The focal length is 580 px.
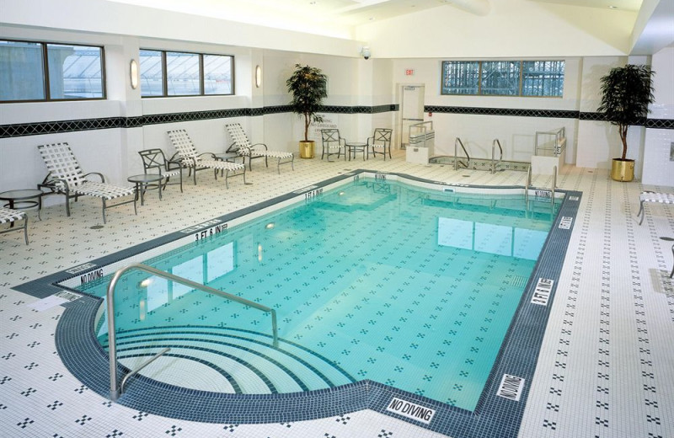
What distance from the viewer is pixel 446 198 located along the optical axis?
39.0 feet

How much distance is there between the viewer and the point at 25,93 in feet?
31.0

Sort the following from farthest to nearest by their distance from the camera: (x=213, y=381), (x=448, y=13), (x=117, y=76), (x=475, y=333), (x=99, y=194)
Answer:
(x=448, y=13) → (x=117, y=76) → (x=99, y=194) → (x=475, y=333) → (x=213, y=381)

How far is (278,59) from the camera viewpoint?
619 inches

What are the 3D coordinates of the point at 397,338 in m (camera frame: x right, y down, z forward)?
(0.59, 1.17, 5.74)

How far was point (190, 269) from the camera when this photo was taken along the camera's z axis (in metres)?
7.57

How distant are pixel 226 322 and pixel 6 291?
7.84 ft

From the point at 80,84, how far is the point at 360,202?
5516 millimetres

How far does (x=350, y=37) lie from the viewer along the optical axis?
15.5 metres

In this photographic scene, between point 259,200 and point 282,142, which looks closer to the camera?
point 259,200

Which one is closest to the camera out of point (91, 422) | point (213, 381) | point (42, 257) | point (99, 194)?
point (91, 422)

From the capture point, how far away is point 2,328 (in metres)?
5.30

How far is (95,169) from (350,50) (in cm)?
736

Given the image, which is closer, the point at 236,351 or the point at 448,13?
the point at 236,351

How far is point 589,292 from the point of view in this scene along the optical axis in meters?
6.35

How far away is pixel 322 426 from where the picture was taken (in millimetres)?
3877

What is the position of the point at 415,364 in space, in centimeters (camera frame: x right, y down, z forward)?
(71, 131, 526)

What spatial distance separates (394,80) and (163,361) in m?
13.9

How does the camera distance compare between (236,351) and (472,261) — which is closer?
(236,351)

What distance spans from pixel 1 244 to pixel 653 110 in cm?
1226

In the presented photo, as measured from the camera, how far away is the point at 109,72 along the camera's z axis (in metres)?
10.7

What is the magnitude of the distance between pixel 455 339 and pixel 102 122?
7.79 metres

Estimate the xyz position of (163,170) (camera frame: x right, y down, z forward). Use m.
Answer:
(-3.63, -1.02, 12.23)
